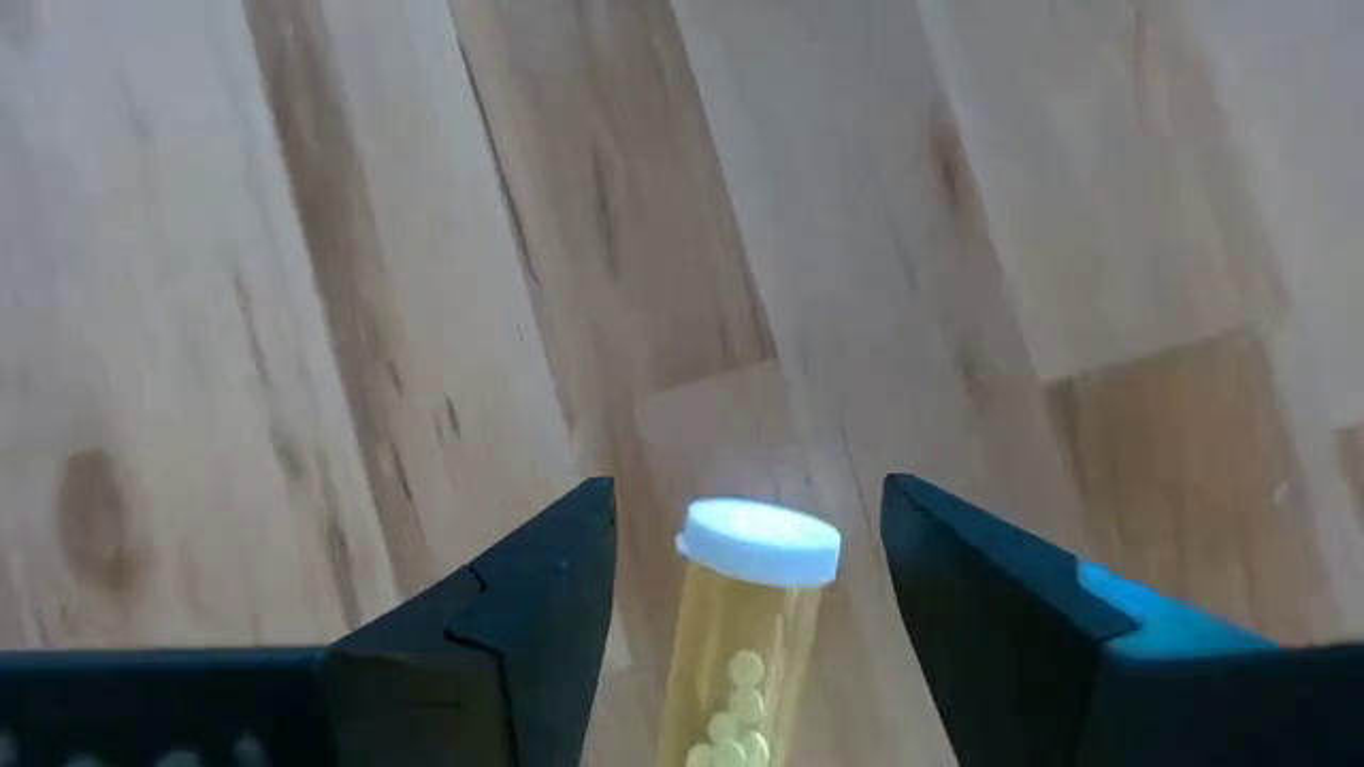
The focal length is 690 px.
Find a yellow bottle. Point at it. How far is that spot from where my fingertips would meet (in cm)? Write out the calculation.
Where the fingertips would meet: pixel (763, 500), depth ≈ 10.9 cm
Yellow bottle: pixel (742, 618), depth ≈ 12.4 cm
Ahead = object depth − fingertip depth = 12.4 − 10.9 = 1.5 cm
Right of the fingertips ≈ -0.2 cm
Down from the fingertips ≈ 2.4 cm
Total distance = √(ahead² + right² + down²) = √(1.5² + (-0.2)² + 2.4²) = 2.8 cm
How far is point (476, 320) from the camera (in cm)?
13.8
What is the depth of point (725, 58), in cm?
13.3
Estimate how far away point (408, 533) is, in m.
0.139
